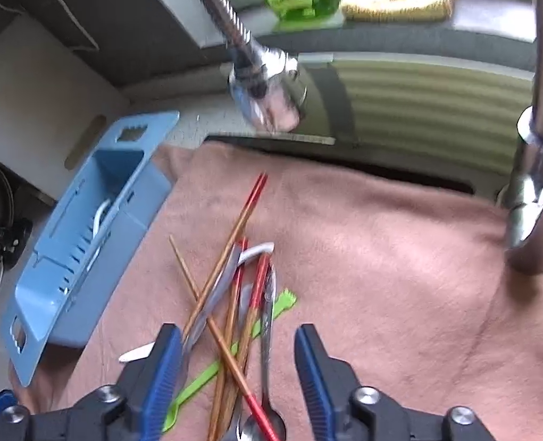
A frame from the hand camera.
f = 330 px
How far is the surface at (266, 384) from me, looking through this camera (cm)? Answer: Approximately 21 centimetres.
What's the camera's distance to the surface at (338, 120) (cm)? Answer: 32 centimetres from the camera.
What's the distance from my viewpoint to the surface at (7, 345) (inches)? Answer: 12 inches, roughly.
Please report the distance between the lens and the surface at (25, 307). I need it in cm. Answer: Roughly 35 centimetres.
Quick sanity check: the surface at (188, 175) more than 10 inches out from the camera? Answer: yes
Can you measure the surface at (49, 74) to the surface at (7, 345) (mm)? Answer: Best guess: 528 millimetres.
